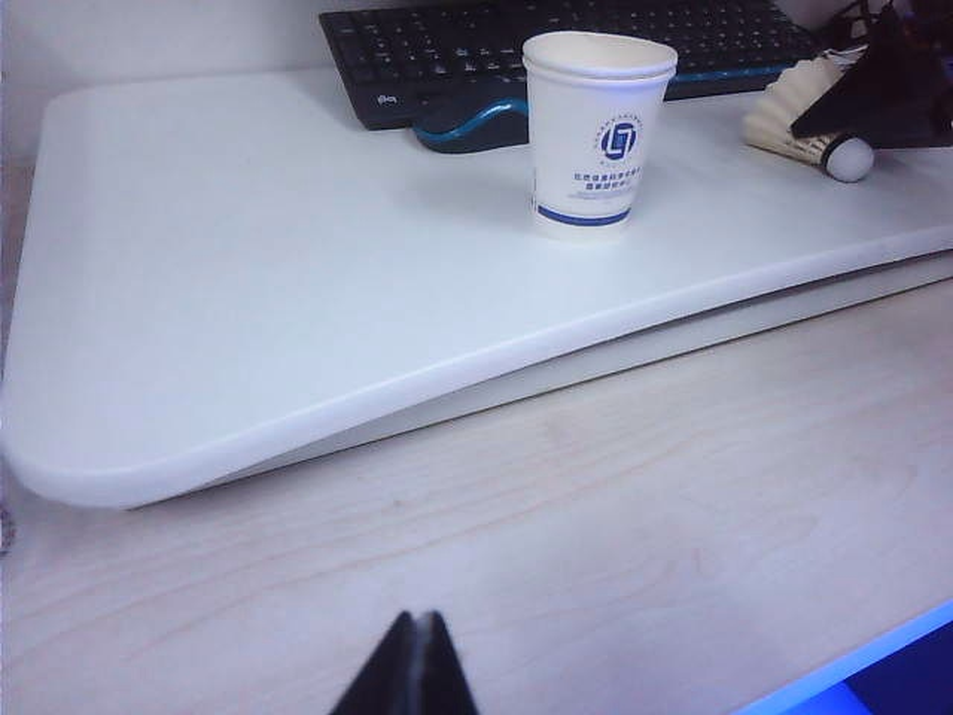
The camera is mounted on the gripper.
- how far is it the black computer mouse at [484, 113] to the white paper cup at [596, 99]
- Approximately 6.6 inches.
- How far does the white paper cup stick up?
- Approximately 3.5 inches.
